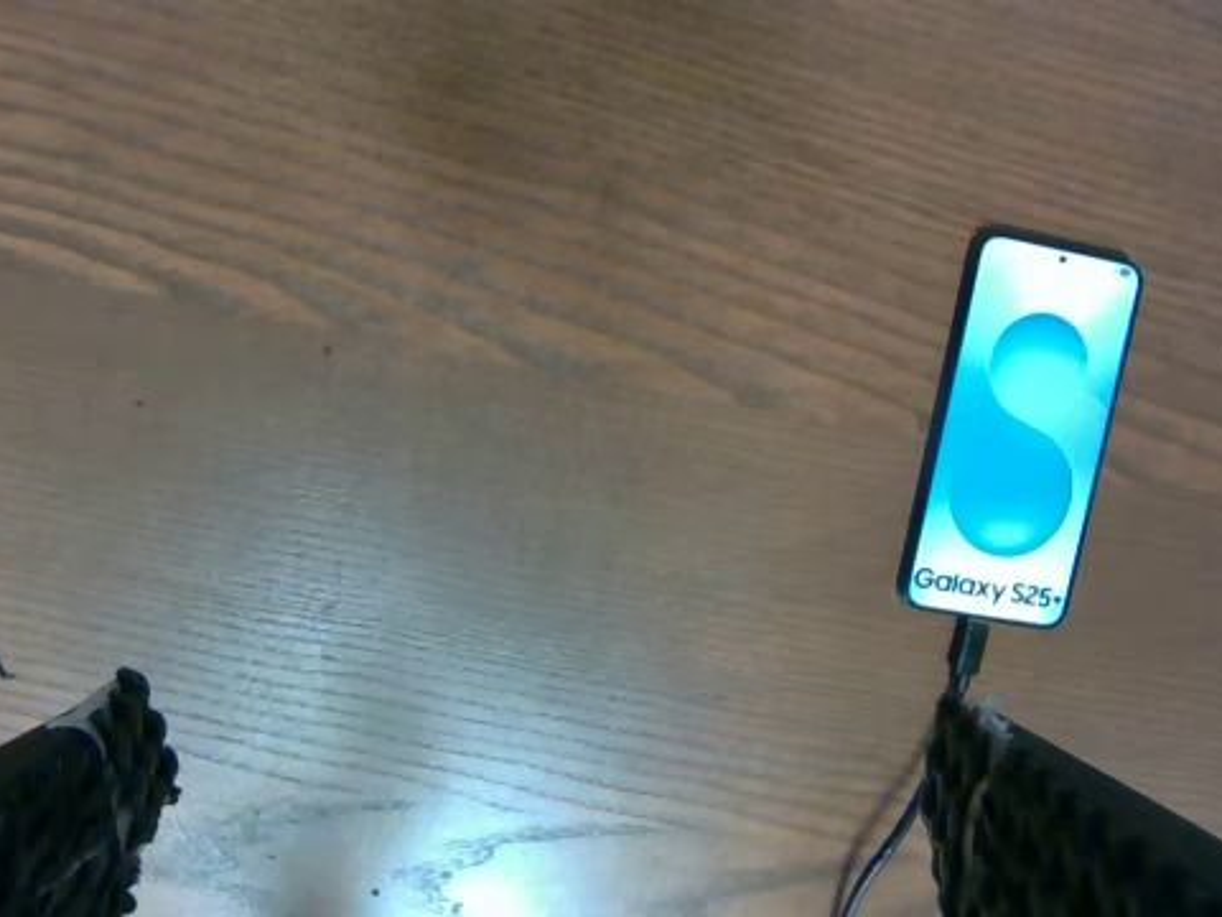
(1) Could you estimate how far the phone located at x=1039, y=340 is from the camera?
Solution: 33.7 centimeters
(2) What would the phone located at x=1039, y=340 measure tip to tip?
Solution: 15.7 centimeters
